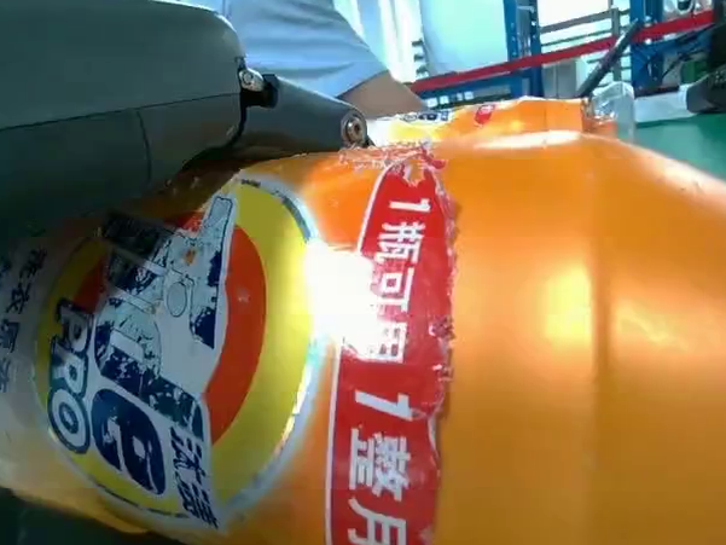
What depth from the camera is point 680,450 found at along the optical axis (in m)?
0.076

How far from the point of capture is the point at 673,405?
76 mm

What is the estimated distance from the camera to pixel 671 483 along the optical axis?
0.075 meters

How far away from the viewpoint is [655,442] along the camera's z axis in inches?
2.97

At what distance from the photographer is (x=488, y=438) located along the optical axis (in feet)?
0.265

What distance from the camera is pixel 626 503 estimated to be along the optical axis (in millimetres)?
75

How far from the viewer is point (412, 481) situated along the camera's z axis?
84mm

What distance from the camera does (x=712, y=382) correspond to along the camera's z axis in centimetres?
7.7

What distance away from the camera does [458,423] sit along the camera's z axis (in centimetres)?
8.2
